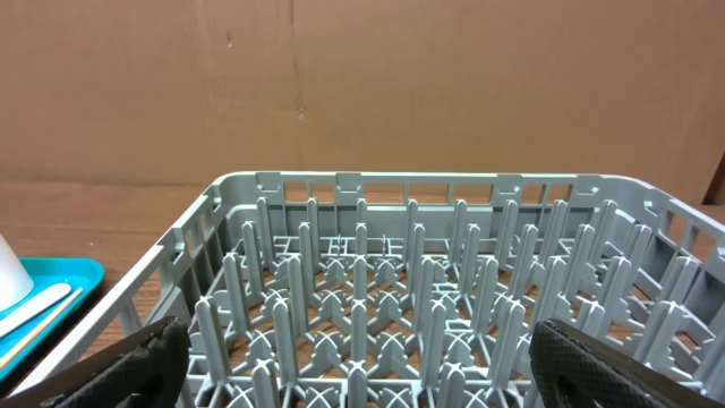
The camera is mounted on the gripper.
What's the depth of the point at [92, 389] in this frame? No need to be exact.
6 cm
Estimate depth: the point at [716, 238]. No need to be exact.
30 cm
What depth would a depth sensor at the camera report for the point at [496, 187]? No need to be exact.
43 cm
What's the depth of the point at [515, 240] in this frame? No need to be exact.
45 cm
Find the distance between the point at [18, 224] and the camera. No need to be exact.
53 cm
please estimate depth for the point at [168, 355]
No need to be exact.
9 cm
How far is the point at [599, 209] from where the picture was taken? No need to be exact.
43 cm
